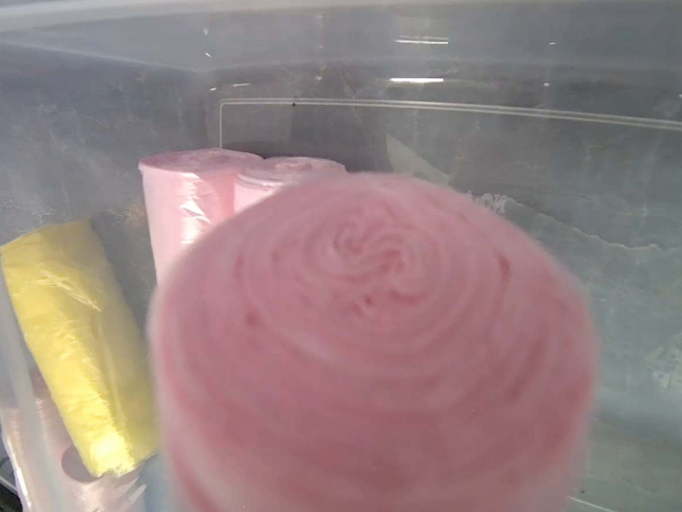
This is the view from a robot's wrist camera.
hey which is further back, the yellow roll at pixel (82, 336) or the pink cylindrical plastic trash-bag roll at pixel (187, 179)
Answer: yellow roll
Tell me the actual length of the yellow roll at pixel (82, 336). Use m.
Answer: 0.134
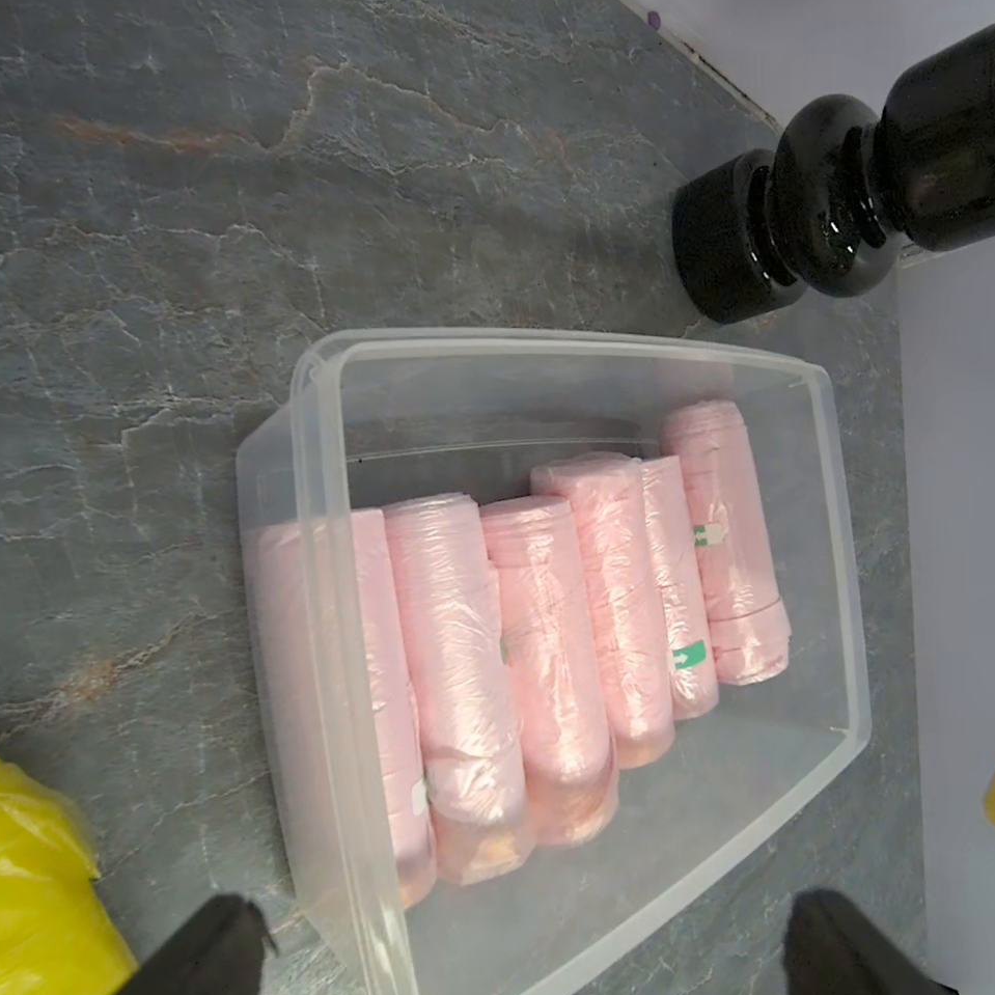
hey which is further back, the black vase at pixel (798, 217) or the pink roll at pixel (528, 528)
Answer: black vase
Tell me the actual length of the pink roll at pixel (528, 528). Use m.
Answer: 0.136
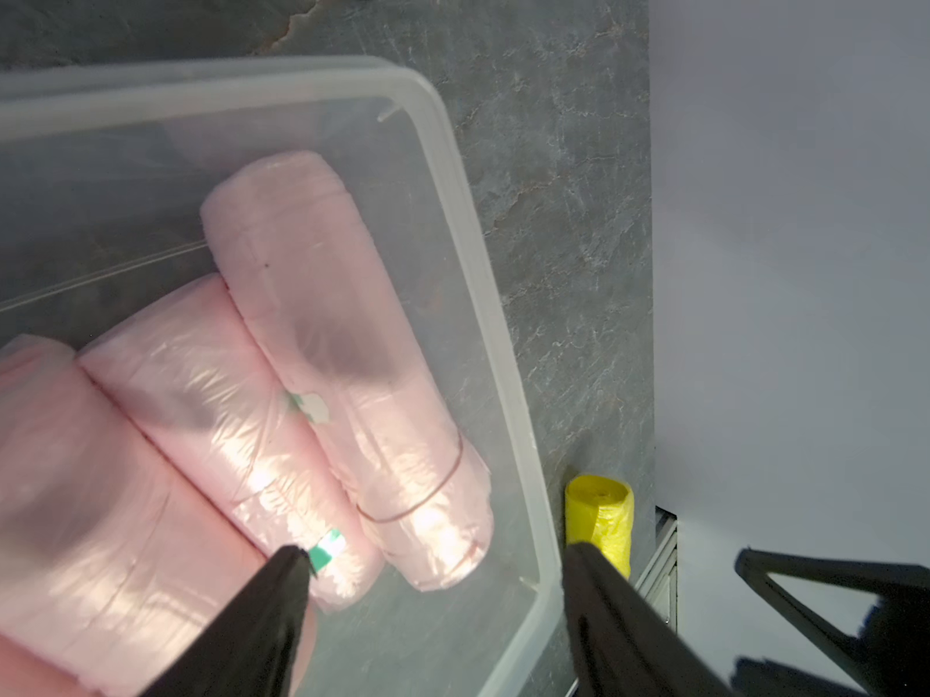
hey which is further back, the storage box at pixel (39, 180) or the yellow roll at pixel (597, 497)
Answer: yellow roll
